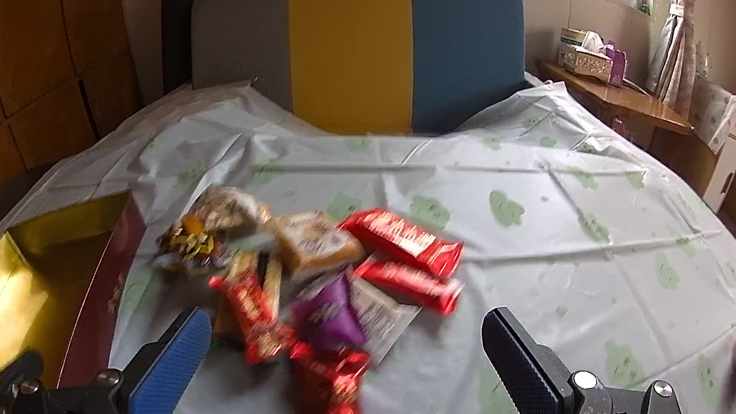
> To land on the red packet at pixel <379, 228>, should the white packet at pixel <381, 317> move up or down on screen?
up
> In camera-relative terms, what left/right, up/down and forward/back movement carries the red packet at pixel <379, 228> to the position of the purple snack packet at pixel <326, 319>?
4.3 centimeters left, 5.6 centimeters down and 8.9 centimeters back
